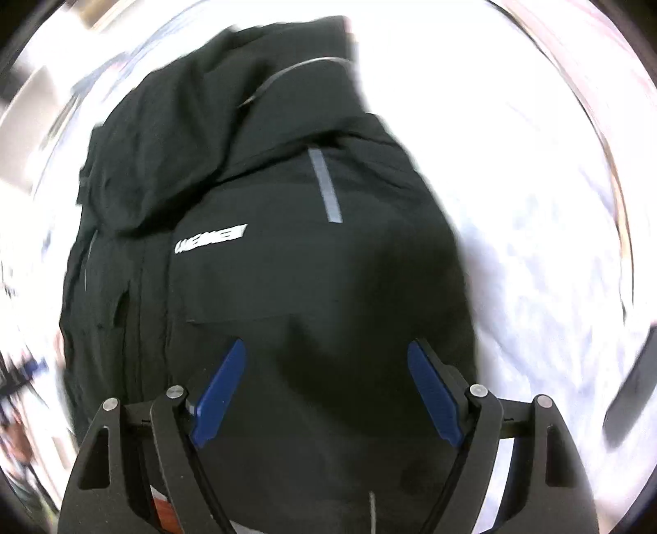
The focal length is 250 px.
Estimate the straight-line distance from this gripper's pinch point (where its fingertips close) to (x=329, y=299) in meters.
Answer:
0.057

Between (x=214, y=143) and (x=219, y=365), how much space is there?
0.754 ft

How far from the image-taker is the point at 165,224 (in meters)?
0.242

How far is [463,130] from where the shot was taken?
0.739 ft

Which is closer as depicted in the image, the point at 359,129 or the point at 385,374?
the point at 385,374

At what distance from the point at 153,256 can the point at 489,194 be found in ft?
1.175

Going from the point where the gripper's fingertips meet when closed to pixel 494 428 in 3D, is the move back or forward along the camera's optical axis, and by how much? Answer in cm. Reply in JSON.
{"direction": "back", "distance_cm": 7.6}

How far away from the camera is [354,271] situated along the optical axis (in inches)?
7.33

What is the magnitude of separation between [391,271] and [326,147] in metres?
0.134

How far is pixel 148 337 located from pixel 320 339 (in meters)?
0.187

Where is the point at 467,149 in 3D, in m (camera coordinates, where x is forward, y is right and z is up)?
(0.221, 0.152, 0.133)

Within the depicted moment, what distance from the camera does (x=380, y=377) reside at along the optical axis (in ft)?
0.541

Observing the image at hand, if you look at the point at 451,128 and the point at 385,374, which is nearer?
the point at 385,374

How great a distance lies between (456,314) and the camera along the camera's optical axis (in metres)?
0.172

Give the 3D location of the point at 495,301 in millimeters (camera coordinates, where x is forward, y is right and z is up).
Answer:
(195, 154, -27)

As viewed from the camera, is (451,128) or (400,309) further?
(451,128)

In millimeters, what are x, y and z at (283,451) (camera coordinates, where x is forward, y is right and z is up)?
(156, -33, -137)

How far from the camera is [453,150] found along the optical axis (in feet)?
0.738

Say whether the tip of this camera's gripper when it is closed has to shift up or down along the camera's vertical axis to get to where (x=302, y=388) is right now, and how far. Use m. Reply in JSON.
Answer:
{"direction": "down", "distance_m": 0.049}

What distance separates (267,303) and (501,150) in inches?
11.43

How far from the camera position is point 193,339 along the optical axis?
19.8 cm

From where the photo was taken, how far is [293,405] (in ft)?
0.548

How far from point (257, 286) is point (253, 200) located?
0.263ft

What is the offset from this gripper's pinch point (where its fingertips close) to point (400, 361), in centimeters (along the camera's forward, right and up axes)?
(3.8, 5.1, -2.7)

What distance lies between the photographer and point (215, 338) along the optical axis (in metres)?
0.194
